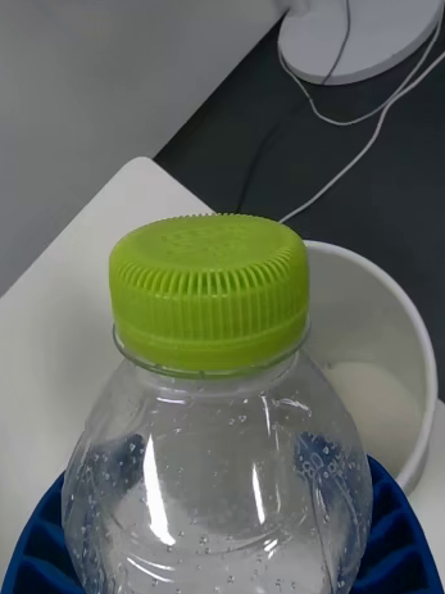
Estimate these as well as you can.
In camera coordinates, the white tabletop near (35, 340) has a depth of 78cm.
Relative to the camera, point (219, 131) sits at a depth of 184cm.
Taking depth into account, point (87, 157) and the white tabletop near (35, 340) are 111cm apart.
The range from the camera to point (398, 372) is 49cm.
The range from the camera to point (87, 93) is 160cm.
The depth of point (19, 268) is 179cm.
